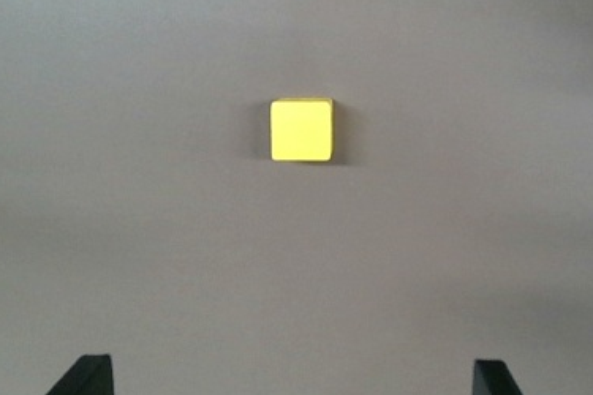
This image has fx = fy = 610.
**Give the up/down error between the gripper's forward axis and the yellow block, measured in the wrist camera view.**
A correction of 4.7 cm up.

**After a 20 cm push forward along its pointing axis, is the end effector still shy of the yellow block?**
yes

